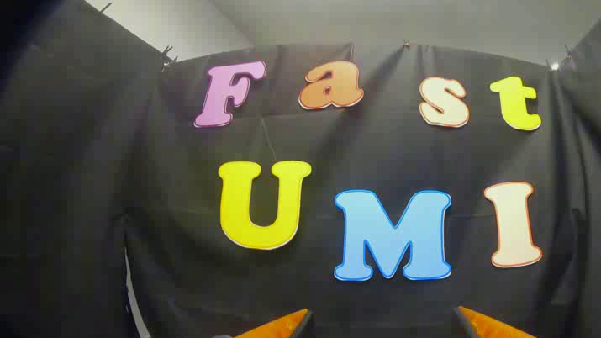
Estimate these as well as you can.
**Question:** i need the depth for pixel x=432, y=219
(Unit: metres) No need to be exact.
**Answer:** The camera is 0.75 metres from pixel x=432, y=219.

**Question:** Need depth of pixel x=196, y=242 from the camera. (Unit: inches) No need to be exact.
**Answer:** I'd estimate 37 inches.

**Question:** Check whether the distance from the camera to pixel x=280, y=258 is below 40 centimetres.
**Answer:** nope

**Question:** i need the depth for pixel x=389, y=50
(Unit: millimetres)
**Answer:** Roughly 1077 millimetres.

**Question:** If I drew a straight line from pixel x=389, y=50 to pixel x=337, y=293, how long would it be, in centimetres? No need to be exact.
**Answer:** Roughly 112 centimetres in a straight line.

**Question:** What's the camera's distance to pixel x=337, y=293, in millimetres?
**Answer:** Approximately 753 millimetres.

